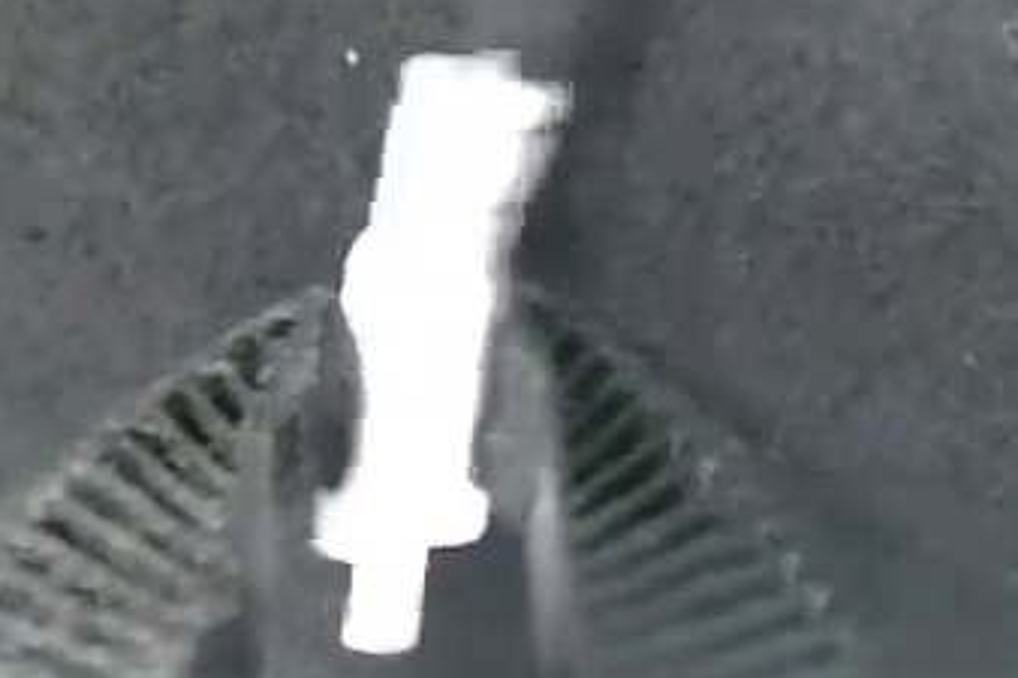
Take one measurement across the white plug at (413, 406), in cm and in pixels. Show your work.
Actual size ≈ 5.3 cm
Edges: (366, 653), (481, 52)
Apparent size = √((481 - 366)² + (653 - 52)²) = 612 px
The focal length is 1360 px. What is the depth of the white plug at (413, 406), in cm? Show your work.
Depth = focal length × actual size / apparent size = 1360 × 5.3 / 612 = 11.8 cm
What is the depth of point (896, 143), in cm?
11.7
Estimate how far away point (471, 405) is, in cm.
11.6
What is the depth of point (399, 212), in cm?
11.4
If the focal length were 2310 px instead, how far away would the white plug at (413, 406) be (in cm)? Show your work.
Depth = focal length × actual size / apparent size = 2310 × 5.3 / 612 = 20.0 cm
